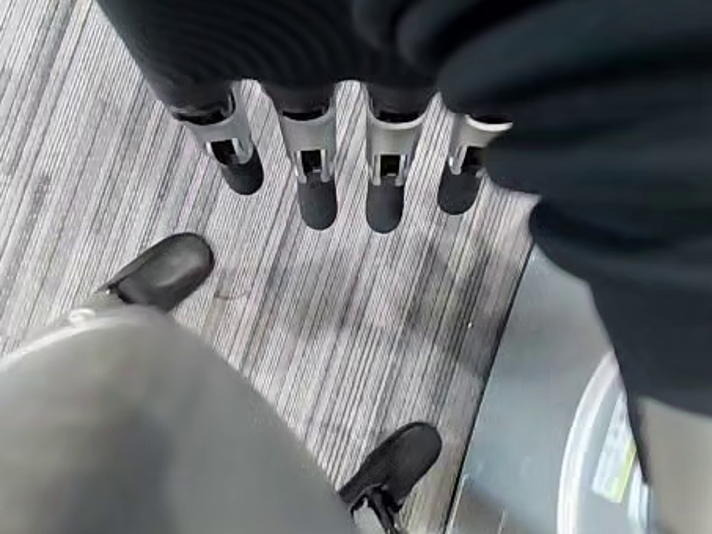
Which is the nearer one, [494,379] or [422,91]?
[422,91]

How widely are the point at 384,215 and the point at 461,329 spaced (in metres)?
0.39

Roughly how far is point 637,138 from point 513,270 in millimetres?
554

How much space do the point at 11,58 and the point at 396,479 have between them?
0.57 meters

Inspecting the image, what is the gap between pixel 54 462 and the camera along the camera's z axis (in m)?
0.15

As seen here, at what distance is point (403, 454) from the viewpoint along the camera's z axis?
0.51 metres

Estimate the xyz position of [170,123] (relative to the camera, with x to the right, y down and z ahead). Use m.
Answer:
(-0.190, -0.147, 0.508)

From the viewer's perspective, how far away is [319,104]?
122 millimetres

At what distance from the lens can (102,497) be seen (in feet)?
0.48

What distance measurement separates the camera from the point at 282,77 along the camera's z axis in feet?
0.27

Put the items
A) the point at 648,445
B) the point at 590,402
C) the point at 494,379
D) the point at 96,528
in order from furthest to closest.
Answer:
the point at 494,379, the point at 590,402, the point at 96,528, the point at 648,445

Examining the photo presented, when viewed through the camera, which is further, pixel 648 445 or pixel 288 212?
pixel 288 212

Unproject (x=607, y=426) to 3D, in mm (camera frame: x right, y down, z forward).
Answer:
(186, 118, 357)

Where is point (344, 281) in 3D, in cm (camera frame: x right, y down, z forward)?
(-1.2, 1.7, 53.9)

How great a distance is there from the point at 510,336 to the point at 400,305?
0.407 ft

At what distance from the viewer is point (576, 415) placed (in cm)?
38.2

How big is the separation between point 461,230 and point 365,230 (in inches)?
4.50

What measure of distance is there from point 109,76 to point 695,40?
0.56 meters

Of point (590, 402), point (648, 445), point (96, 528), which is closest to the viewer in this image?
point (648, 445)

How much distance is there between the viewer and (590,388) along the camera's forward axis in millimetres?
380

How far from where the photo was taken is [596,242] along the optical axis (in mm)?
57

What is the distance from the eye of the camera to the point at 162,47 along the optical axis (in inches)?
3.06

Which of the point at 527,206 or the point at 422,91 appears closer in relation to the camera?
the point at 422,91
